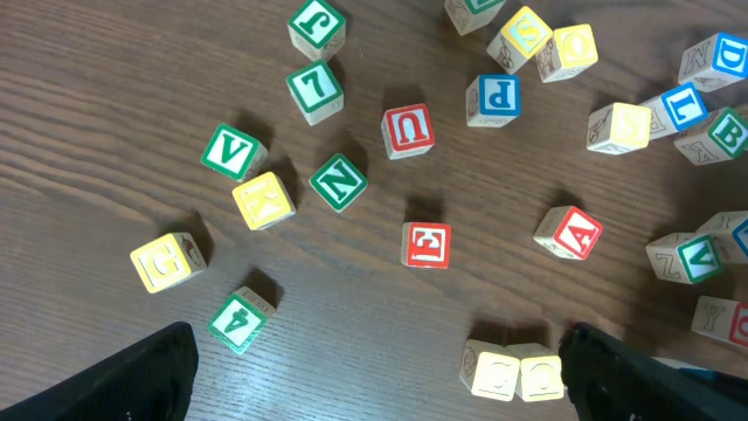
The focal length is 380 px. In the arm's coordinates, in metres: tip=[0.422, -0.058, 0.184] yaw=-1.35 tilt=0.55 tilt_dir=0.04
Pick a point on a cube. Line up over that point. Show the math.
Cube: pixel (240, 319)
Spot straight below the gripper: (347, 276)
Gap right in the image ≈ -0.070 m
Gap up in the image ≈ -0.026 m
Image right, in the arm's axes = (cos(yaw), sin(yaw)) = (cos(-1.35), sin(-1.35)) = (0.219, -0.976)
Image up, in the arm's axes = (-sin(yaw), cos(yaw)) = (0.976, 0.219)
Move = gap right × image right + gap up × image up = -0.070 × (0.219, -0.976) + (-0.026) × (0.976, 0.219) = (-0.041, 0.063) m
Target = tip + move = (0.422, -0.058) + (-0.041, 0.063) = (0.381, 0.005) m
Length of the move = √((-0.041)² + 0.063²) = 0.075 m
Already lined up (within 0.02 m)? 0.075 ≥ 0.02, so no
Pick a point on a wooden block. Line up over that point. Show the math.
Wooden block: pixel (489, 370)
Spot straight below the gripper: (347, 276)
Gap right in the image ≈ 0.096 m
Gap up in the image ≈ -0.061 m
Image right, in the arm's axes = (cos(yaw), sin(yaw)) = (cos(-1.35), sin(-1.35)) = (0.219, -0.976)
Image up, in the arm's axes = (-sin(yaw), cos(yaw)) = (0.976, 0.219)
Move = gap right × image right + gap up × image up = 0.096 × (0.219, -0.976) + (-0.061) × (0.976, 0.219) = (-0.039, -0.107) m
Target = tip + move = (0.422, -0.058) + (-0.039, -0.107) = (0.383, -0.165) m
Length of the move = √((-0.039)² + (-0.107)²) = 0.114 m
Already lined up (within 0.02 m)? 0.114 ≥ 0.02, so no
